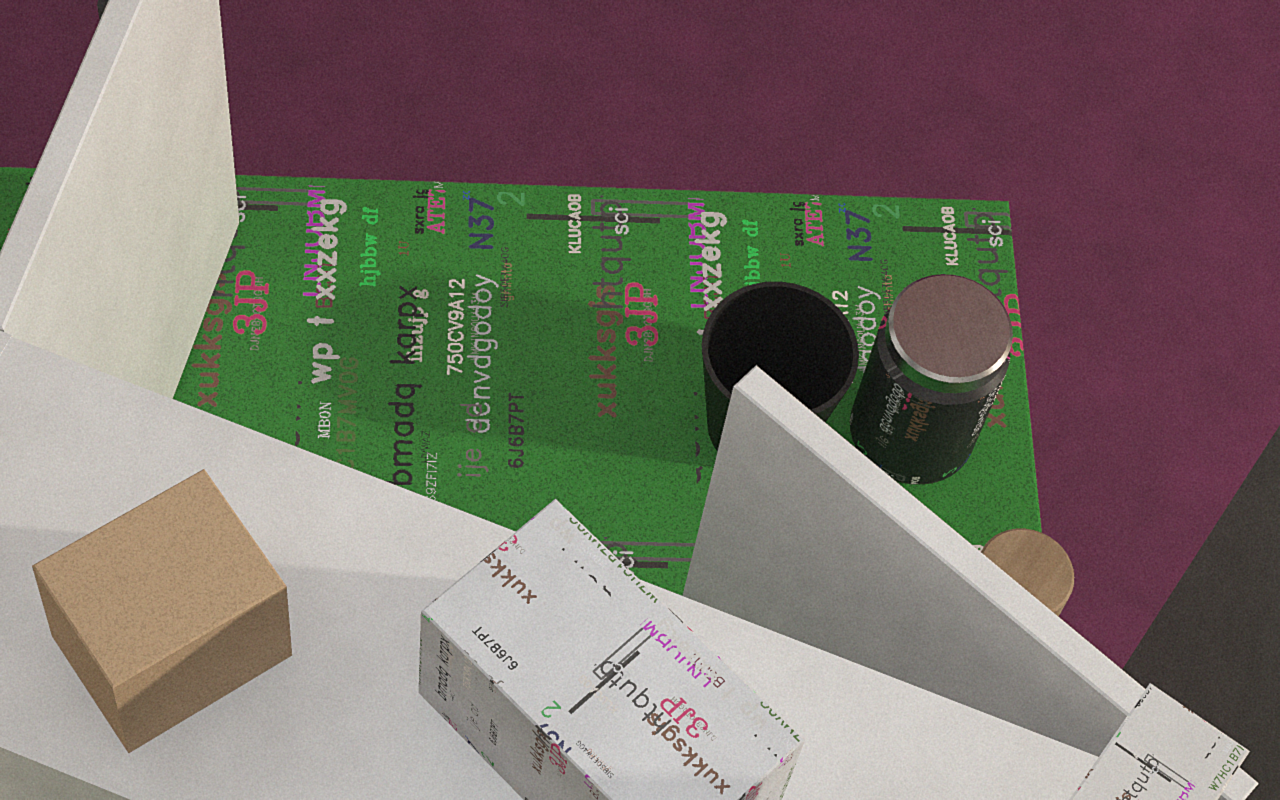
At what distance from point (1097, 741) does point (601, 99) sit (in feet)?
4.831

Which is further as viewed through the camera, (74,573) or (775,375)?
(775,375)

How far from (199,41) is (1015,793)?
1.783 ft

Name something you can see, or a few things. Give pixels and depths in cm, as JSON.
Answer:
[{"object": "jar", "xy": [931, 378], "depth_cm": 129.3}, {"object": "cup", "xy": [780, 346], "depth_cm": 138.4}]

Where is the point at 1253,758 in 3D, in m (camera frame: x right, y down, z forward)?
(0.426, 0.249, 1.796)

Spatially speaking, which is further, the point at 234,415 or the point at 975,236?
the point at 975,236

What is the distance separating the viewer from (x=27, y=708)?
0.961m

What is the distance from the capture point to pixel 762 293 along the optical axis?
1.348 metres

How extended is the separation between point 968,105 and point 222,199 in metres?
1.220

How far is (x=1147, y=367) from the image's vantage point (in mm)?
2335

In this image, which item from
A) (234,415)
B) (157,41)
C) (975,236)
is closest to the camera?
(157,41)

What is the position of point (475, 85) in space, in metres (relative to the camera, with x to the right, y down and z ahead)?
(-0.154, -0.294, 2.420)

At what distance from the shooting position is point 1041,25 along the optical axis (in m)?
2.511

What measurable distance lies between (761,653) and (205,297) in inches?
20.08

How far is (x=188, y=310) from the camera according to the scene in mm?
1361

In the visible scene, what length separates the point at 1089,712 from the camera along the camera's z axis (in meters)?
1.019

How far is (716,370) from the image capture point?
54.07 inches

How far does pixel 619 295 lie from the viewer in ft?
4.703
